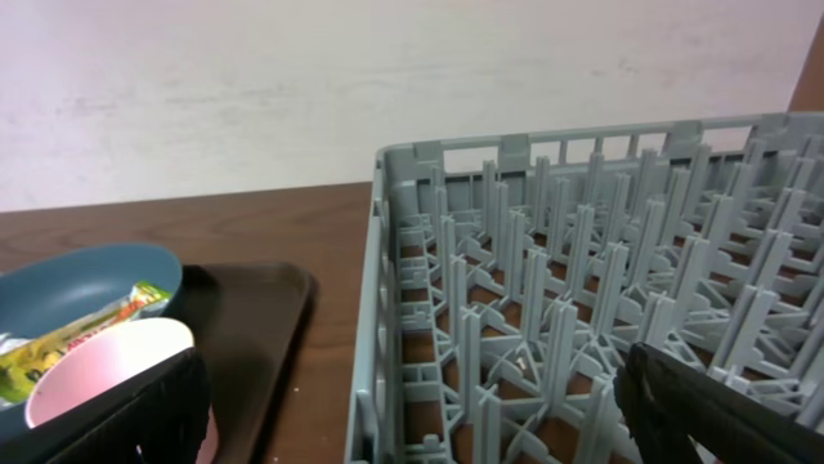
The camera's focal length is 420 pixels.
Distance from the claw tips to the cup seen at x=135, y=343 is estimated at 9 in.
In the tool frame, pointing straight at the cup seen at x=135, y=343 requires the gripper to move down.
